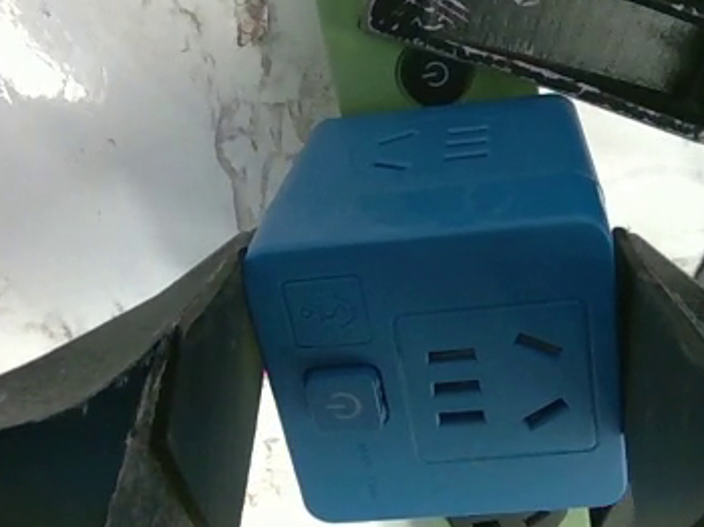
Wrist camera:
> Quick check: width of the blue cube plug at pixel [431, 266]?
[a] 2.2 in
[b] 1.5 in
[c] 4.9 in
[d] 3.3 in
a
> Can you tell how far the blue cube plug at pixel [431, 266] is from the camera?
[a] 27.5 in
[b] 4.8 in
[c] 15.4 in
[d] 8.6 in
b
